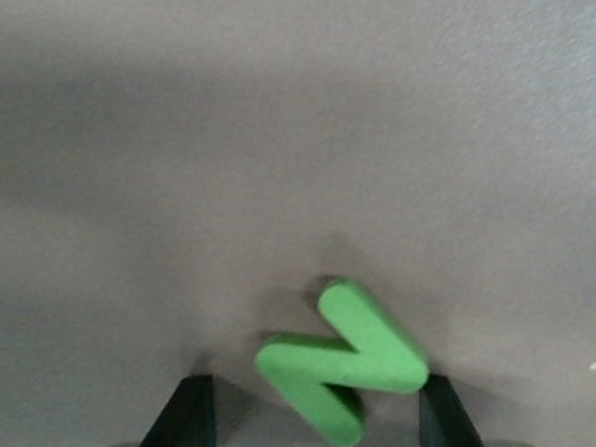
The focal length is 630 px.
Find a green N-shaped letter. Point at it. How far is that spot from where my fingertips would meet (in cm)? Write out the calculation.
Where the fingertips would meet: at (319, 404), depth ≈ 16.4 cm
Green N-shaped letter: at (343, 363), depth ≈ 14.6 cm
Forward = object depth − fingertip depth = 14.6 − 16.4 = -1.8 cm
Right of the fingertips ≈ 0.7 cm
Down from the fingertips ≈ -1.6 cm
Total distance = √(forward² + right² + down²) = √((-1.8)² + 0.7² + (-1.6)²) = 2.5 cm
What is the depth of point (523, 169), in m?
0.15
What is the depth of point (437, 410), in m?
0.14
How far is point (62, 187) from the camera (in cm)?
15.0
